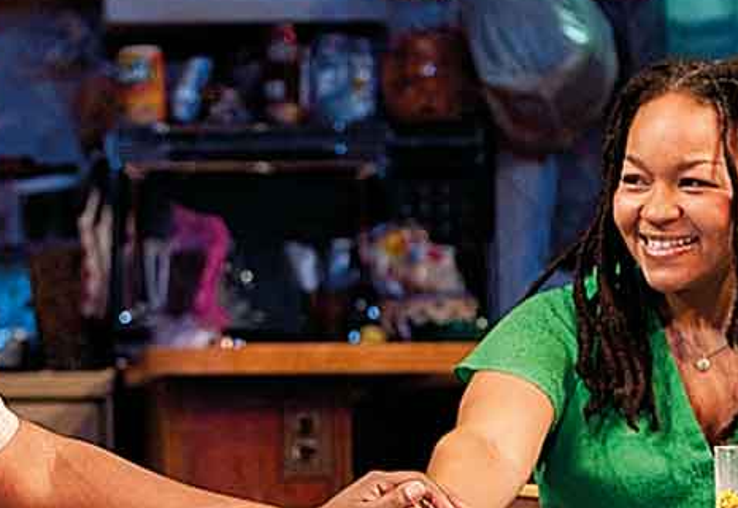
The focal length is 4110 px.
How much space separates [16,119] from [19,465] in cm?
580

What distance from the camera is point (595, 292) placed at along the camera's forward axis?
4.94m

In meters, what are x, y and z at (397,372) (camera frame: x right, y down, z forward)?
(0.05, 0.22, 7.70)

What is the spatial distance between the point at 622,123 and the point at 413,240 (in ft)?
14.9

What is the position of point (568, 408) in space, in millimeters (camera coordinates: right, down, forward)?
(235, 182, 4832)

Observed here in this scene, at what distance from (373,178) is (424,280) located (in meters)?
0.42

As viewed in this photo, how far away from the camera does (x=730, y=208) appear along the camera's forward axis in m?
4.79

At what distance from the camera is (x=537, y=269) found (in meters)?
9.99

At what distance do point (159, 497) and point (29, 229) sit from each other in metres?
5.72

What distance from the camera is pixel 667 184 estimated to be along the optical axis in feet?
15.6

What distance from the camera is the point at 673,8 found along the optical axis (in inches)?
391

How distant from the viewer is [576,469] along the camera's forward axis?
477 cm

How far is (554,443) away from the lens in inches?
190

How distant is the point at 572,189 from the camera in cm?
990

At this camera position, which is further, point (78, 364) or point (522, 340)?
point (78, 364)

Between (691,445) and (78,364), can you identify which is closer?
(691,445)

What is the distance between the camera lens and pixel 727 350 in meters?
4.84

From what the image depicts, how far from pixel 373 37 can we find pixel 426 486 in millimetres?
5842

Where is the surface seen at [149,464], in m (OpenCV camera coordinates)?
(-0.45, 0.44, 8.49)

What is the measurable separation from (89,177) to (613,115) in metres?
5.24
